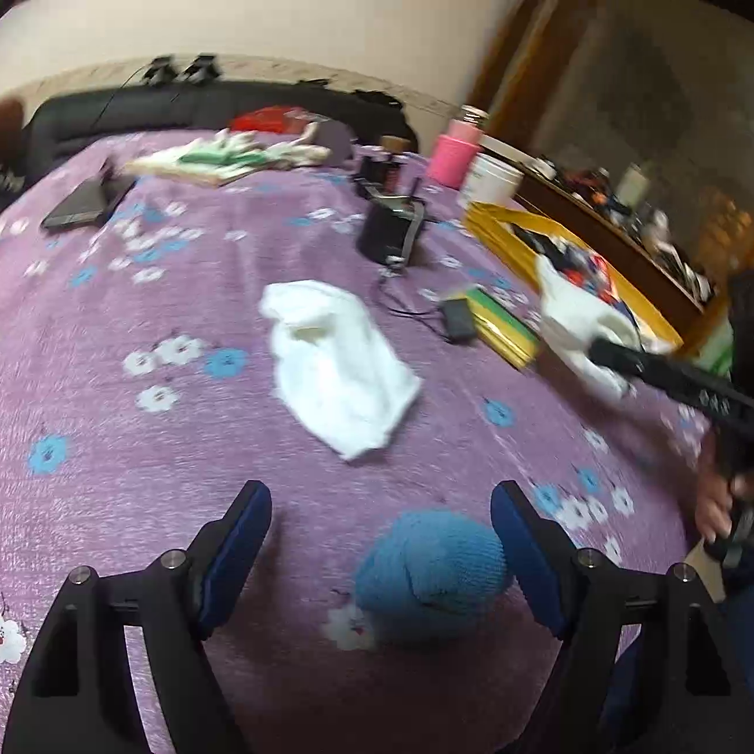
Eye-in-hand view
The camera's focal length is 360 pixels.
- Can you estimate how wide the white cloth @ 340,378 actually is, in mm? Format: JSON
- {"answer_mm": 65}
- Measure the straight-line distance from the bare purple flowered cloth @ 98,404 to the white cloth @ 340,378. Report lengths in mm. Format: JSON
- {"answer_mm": 124}
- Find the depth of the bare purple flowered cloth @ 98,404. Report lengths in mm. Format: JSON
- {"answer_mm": 132}
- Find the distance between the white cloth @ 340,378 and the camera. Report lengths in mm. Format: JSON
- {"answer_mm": 173}
